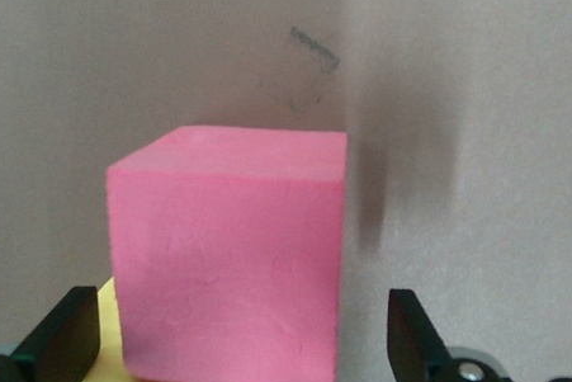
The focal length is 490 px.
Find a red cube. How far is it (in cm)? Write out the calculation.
Pixel: (230, 259)
Edges: (110, 255), (341, 267)
Size in pixels = √((341 - 110)² + (267 - 255)²) = 231 px
Actual size ≈ 5.7 cm
Depth = focal length · actual size / size in pixels = 490 · 5.7 / 231 = 12.1 cm
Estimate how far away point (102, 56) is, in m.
0.178
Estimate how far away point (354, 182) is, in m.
0.173
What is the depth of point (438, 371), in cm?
10.8
